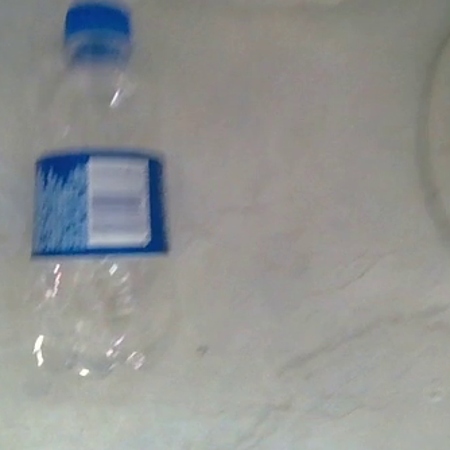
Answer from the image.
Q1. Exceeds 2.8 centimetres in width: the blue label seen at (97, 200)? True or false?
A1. True.

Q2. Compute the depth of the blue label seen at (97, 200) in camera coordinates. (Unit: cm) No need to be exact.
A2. ~20 centimetres.

